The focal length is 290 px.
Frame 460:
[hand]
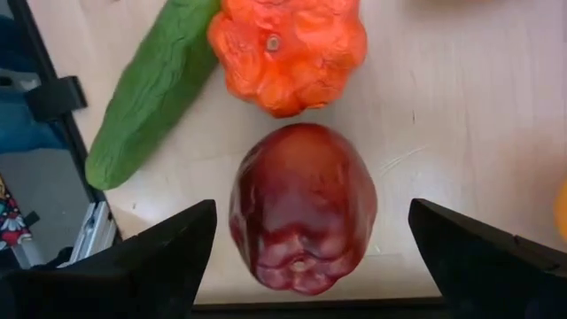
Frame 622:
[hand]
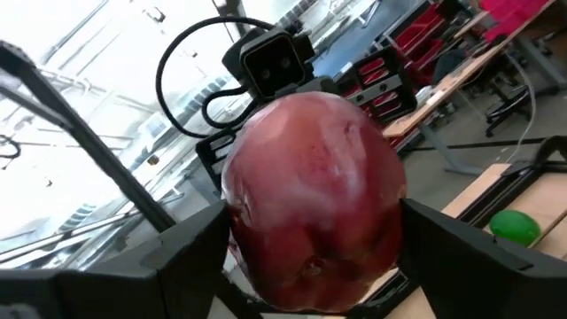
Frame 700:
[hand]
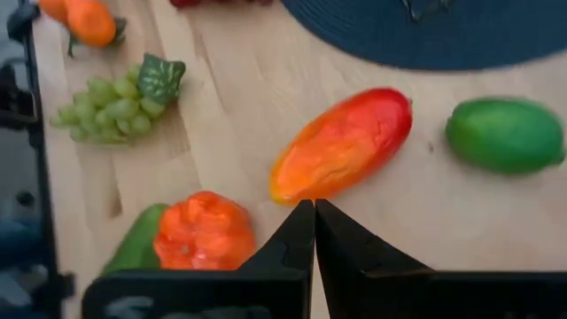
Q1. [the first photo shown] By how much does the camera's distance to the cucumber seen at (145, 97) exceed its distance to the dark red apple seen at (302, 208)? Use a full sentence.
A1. The distance from the camera to the cucumber seen at (145, 97) exceeds that to the dark red apple seen at (302, 208) by 63 mm.

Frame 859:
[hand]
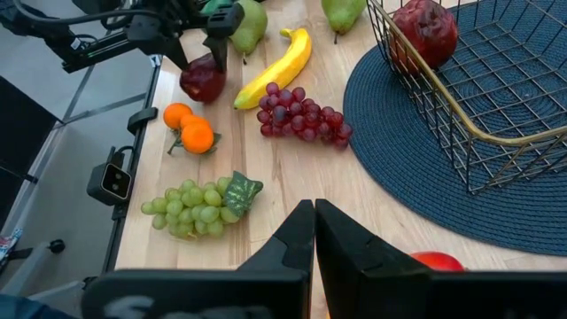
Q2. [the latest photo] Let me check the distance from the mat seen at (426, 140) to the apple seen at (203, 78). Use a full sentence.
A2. Going straight from the mat seen at (426, 140) to the apple seen at (203, 78) covers 336 mm.

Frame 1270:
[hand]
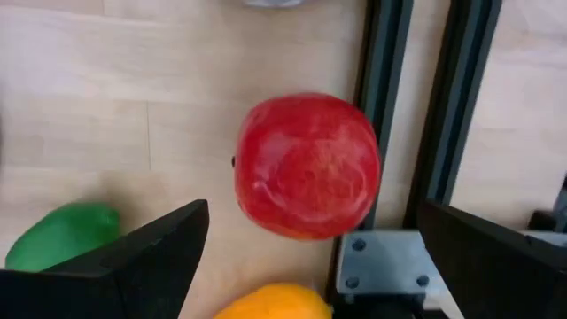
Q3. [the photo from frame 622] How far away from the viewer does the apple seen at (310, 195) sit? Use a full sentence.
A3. In camera coordinates, the apple seen at (310, 195) has a depth of 83 mm.

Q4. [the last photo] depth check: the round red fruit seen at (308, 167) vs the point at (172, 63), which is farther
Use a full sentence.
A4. Seen from the camera, of the round red fruit seen at (308, 167) and the point at (172, 63) the further one is the point at (172, 63).

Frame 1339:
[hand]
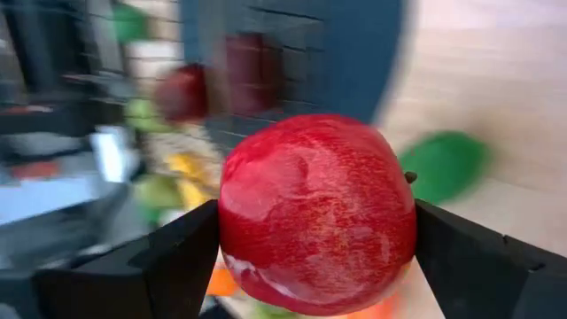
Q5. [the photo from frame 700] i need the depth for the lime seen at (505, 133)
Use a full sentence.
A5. The depth of the lime seen at (505, 133) is 174 mm.

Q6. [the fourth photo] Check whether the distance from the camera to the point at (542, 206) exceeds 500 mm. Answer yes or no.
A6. no

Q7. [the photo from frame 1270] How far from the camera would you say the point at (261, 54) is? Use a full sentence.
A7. The photo places the point at (261, 54) at a depth of 177 mm.

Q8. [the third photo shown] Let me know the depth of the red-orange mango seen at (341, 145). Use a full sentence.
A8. Seen from the camera, the red-orange mango seen at (341, 145) lies at a depth of 189 mm.

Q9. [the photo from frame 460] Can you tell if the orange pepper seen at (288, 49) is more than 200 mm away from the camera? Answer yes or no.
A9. no

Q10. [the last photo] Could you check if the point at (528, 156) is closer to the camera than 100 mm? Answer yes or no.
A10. no

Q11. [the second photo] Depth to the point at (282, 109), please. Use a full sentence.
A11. Relative to the camera, the point at (282, 109) sits at a depth of 95 mm.

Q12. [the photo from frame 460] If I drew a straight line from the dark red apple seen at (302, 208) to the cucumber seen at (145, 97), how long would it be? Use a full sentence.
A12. As the crow flies, the dark red apple seen at (302, 208) to the cucumber seen at (145, 97) is 124 mm.

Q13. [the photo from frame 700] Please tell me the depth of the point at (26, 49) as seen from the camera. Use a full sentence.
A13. Looking through the camera, the point at (26, 49) is about 392 mm away.

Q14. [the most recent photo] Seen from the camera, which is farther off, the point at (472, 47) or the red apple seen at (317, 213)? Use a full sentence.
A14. Between the point at (472, 47) and the red apple seen at (317, 213), the more distant from the lens is the point at (472, 47).

